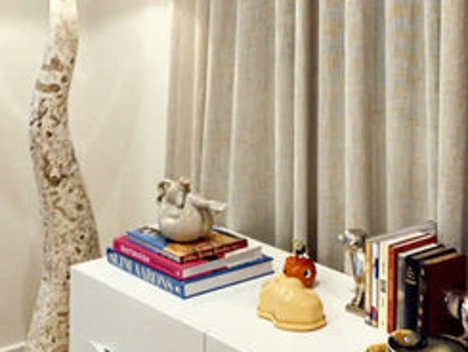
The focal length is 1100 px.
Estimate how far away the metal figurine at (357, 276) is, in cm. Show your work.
Endpoints: (353, 227), (353, 313)
Real span ≈ 18.6 cm
Span in pixels = 313 − 227 = 86 px
Distance = focal length × real span ÷ span in pixels = 1100 × 18.6 ÷ 86 = 237.9 cm
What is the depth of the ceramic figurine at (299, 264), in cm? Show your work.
Endpoints: (302, 241), (302, 285)
Real span ≈ 9.6 cm
Span in pixels = 285 − 241 = 44 px
Distance = focal length × real span ÷ span in pixels = 1100 × 9.6 ÷ 44 = 240.0 cm
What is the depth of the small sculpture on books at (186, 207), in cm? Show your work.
Endpoints: (156, 210), (225, 210)
Real span ≈ 16.4 cm
Span in pixels = 225 − 156 = 69 px
Distance = focal length × real span ÷ span in pixels = 1100 × 16.4 ÷ 69 = 261.4 cm
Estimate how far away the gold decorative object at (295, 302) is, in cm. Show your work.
Endpoints: (256, 309), (324, 309)
Real span ≈ 14.1 cm
Span in pixels = 324 − 256 = 68 px
Distance = focal length × real span ÷ span in pixels = 1100 × 14.1 ÷ 68 = 228.1 cm
